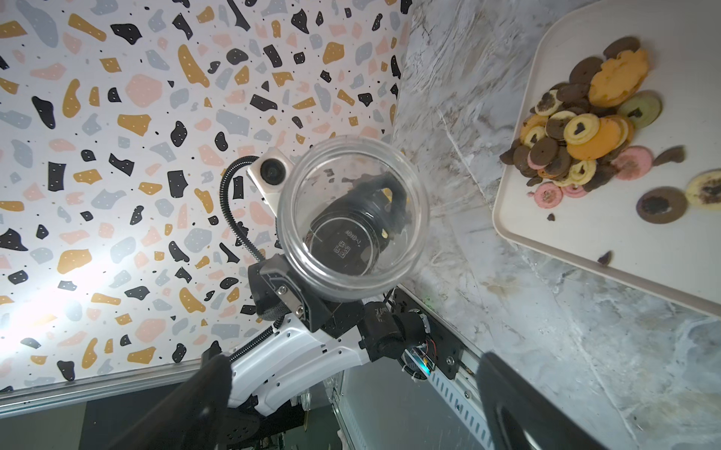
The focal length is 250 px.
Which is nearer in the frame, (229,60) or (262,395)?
(262,395)

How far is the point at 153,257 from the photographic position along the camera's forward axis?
574 mm

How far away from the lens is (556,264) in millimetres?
316

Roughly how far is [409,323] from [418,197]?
409 mm

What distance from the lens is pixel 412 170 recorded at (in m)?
0.14

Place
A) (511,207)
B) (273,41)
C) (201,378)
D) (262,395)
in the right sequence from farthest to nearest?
(273,41) → (262,395) → (511,207) → (201,378)

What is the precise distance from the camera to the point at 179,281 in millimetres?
607

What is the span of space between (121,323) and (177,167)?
0.36 m

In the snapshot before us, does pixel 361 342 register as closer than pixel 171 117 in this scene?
Yes

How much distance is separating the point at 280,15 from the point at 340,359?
2.205 ft

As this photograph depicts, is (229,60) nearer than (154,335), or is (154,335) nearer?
(229,60)

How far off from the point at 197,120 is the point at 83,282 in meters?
0.40

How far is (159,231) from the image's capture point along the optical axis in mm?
568

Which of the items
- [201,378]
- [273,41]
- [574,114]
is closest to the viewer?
[201,378]

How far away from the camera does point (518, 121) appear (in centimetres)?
35.2

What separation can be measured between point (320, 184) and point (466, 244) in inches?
14.44

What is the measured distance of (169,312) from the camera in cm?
61.1

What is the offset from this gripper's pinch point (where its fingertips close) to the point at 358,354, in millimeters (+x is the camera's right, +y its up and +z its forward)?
(4, -156, 331)

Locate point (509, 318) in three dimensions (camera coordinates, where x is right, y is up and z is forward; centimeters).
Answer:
(22.4, -12.9, 36.6)

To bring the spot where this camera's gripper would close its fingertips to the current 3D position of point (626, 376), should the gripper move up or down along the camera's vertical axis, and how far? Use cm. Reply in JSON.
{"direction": "down", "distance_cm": 9.6}

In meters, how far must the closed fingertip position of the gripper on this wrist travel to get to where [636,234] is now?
0.33

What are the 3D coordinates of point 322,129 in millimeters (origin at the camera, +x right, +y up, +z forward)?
(-86, 229, 659)

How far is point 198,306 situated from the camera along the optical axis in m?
0.64

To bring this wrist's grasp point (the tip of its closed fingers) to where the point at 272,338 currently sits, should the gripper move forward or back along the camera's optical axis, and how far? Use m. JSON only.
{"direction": "forward", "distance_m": 0.257}

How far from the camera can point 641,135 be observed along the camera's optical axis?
0.25 meters

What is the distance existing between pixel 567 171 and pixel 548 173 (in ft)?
0.06

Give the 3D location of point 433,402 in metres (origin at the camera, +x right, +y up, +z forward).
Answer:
(0.151, -0.322, 0.485)
